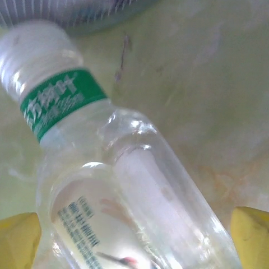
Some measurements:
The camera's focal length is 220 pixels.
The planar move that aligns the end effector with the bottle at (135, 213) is 0 mm to the right and 8 mm up.
